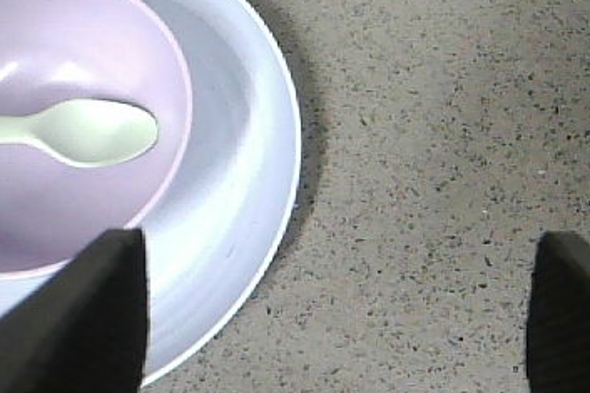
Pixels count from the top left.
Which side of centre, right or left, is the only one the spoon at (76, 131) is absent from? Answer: Right
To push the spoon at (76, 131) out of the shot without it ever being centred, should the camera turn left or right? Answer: Right
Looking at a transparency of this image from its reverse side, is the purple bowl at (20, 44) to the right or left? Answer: Right
